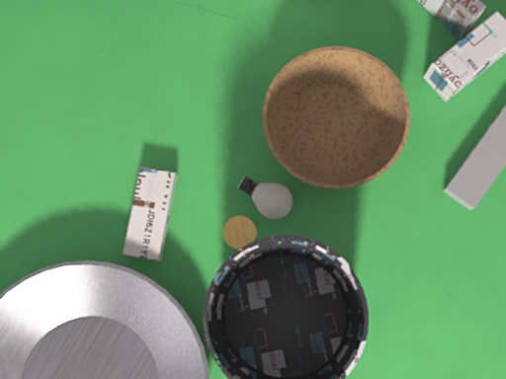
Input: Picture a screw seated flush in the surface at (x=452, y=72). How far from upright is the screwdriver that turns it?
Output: around 0°
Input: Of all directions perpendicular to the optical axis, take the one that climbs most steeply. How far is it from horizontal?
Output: around 10°
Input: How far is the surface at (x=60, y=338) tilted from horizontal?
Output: around 0°
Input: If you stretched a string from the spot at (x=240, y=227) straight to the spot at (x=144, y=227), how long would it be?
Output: around 0.07 m
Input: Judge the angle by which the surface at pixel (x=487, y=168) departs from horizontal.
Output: around 0°
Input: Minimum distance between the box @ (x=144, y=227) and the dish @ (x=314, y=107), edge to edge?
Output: around 0.07 m
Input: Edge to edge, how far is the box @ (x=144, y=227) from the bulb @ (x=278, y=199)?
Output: around 0.05 m
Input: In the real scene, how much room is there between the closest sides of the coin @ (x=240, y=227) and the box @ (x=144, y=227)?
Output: around 0.04 m
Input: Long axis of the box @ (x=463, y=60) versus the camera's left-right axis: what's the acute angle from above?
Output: around 39°
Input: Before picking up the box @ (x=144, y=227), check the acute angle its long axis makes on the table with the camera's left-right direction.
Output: around 80°
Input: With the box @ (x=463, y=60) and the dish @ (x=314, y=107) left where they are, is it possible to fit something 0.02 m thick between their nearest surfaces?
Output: yes
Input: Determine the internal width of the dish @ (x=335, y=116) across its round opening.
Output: around 0.10 m
